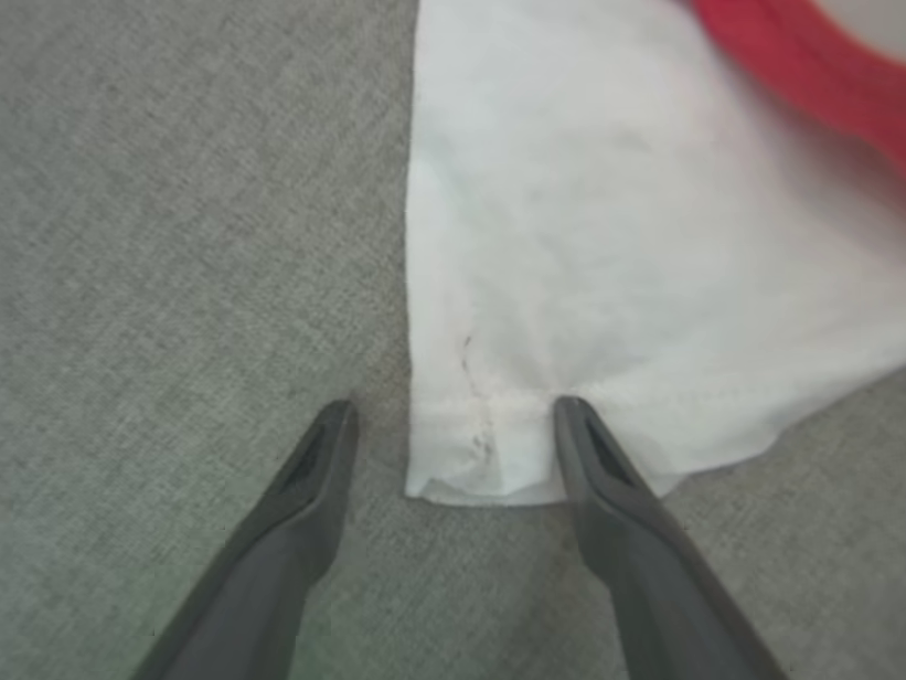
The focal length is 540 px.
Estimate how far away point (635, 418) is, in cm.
9.6
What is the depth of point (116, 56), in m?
0.099
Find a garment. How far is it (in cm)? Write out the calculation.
Location: (684, 266)
Opposite edges: (709, 41), (709, 467)
Size in the image = 467 - 41 = 426 px
Real size ≈ 8.1 cm
Depth = focal length × real size / size in the image = 540 × 8.1 / 426 = 10.3 cm
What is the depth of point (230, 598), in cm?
6.7
